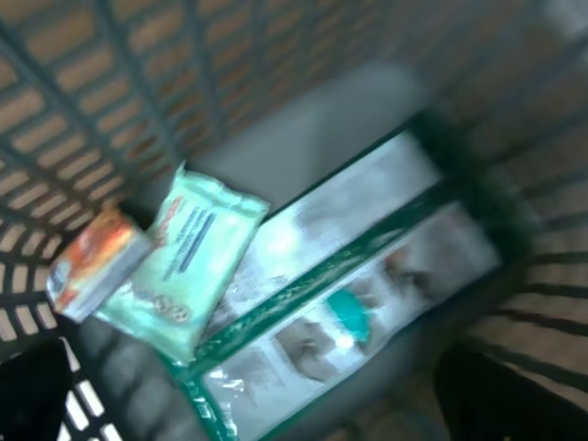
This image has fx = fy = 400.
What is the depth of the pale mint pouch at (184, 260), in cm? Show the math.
True size ≈ 12.8 cm
Edges: (142, 339), (225, 187)
Size in pixels = √((225 - 142)² + (339 - 187)²) = 173 px
Distance from the camera = focal length · true size / size in pixels = 400 · 12.8 / 173 = 29.6 cm
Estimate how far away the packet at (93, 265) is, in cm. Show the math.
True size ≈ 7.4 cm
Edges: (54, 307), (133, 224)
Size in pixels = √((133 - 54)² + (307 - 224)²) = 115 px
Distance from the camera = focal length · true size / size in pixels = 400 · 7.4 / 115 = 25.7 cm
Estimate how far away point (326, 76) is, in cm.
32.0
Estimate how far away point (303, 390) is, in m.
0.294
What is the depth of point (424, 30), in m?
0.301
